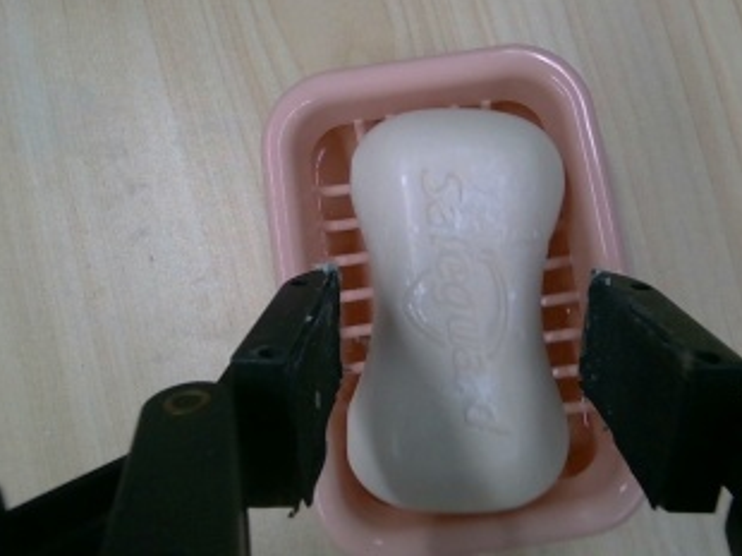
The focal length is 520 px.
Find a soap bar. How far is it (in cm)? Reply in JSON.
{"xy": [458, 437], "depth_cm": 10.3}
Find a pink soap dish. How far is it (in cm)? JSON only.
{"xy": [511, 80], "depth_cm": 13.0}
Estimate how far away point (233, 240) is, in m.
0.158
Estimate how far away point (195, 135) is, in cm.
16.1
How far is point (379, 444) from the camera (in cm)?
9.7
